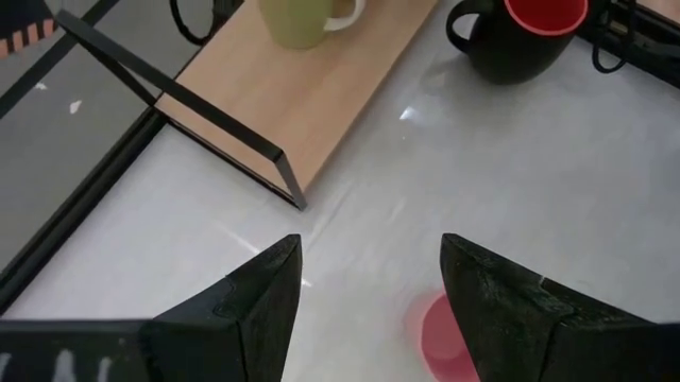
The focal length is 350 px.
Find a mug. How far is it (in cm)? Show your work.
Location: (525, 28)
Endpoints: (451, 41), (568, 41)
Apparent span = 568 - 451 = 117 px
True span ≈ 12.5 cm
Depth = focal length · true span / apparent span = 350 · 12.5 / 117 = 37.4 cm
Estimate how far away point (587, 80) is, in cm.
45.5
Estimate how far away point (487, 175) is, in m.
0.42
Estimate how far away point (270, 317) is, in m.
0.07
